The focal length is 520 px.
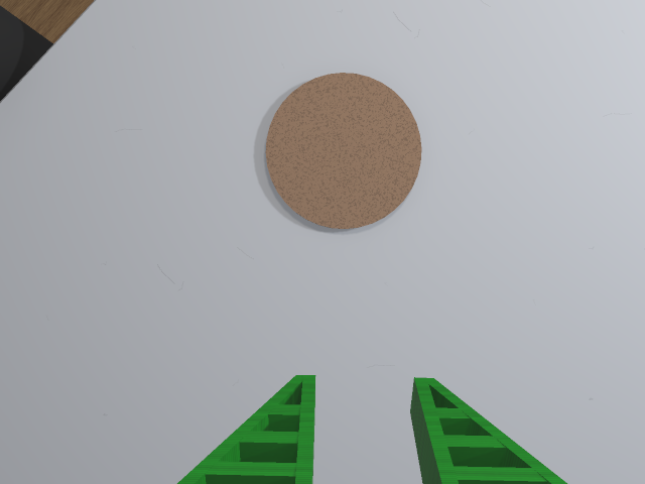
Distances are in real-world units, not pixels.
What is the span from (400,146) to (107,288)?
0.665ft

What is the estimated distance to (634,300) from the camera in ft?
1.065

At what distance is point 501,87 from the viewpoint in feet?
1.061

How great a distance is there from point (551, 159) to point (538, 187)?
19 millimetres

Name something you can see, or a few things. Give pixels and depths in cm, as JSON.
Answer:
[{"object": "coaster", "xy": [344, 150], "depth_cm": 32.0}]

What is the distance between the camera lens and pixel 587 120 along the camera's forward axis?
1.062 ft

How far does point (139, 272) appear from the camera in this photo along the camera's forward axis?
12.77 inches

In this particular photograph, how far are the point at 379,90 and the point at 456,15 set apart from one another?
6.8 cm

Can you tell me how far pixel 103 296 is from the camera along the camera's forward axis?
324 mm

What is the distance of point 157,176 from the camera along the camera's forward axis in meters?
0.324

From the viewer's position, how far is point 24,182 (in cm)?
32.4

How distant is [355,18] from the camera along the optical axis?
0.323 metres

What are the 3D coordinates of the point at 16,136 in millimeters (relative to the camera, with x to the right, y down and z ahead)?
(-191, -66, 324)

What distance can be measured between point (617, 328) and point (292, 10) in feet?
0.930

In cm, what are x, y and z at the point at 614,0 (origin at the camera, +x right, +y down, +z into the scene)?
(18.2, -15.0, 32.3)
